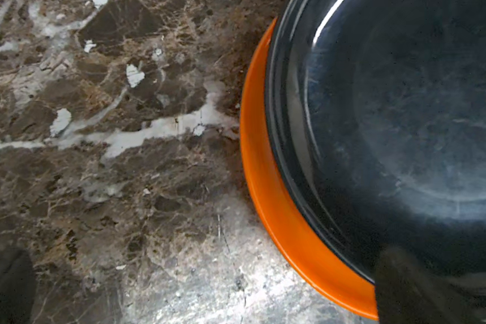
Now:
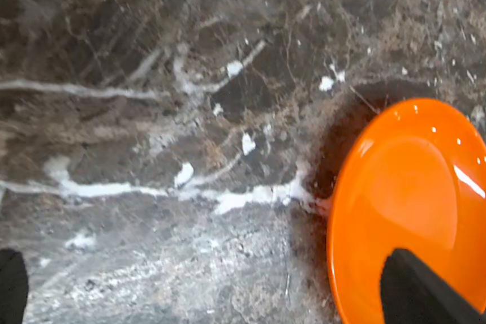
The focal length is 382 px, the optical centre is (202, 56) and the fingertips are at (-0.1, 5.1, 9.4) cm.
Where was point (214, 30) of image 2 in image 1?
out of view
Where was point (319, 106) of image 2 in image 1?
[223, 15]
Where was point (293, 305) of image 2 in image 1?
[235, 251]
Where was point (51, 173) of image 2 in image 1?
out of view
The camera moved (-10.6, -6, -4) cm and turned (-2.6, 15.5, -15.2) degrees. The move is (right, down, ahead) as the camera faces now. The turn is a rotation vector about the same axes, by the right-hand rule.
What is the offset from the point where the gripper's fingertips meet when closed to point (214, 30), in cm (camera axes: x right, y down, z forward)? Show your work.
Same point in image 1: out of view, so can't triangulate
Depth by eye ≈ 20.5 cm
Right of the camera = (x − centre x) × depth ÷ focal length = (214 − 202) × 20.5 ÷ 382 = 0.6 cm
Down from the camera = (y − centre y) × depth ÷ focal length = (30 − 56) × 20.5 ÷ 382 = -1.4 cm
From the fingertips = (right, down, depth) − fingertips = (0.6, -1.4, 20.5) − (-0.1, 5.1, 9.4) = (0.7, -6.5, 11.1) cm
Between the fingers? no
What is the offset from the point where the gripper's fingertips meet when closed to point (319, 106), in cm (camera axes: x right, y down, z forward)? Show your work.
Same point in image 1: (223, 15)
Lens distortion: small
With the camera's turn undone = (223, 15) rotated by (2.6, -15.5, 15.2) degrees = (132, -10)
Shift in x = 132 − 319 = -187 px
Pixels from centre = 132 − 202 = -70 px
Depth = (focal length × move right − pixels from centre × move ahead) ÷ shift = (382 × (-10.6) − (-70) × (-4)) ÷ (-187) = (-4049.2 − 280) ÷ (-187) = -4329.2 ÷ (-187) = 23.2 cm
Right of the camera ≈ 7.1 cm
Down from the camera ≈ 2.8 cm
From the fingertips = (right, down, depth) − fingertips = (7.1, 2.8, 23.2) − (-0.1, 5.1, 9.4) = (7.2, -2.3, 13.8) cm
Between the fingers? no
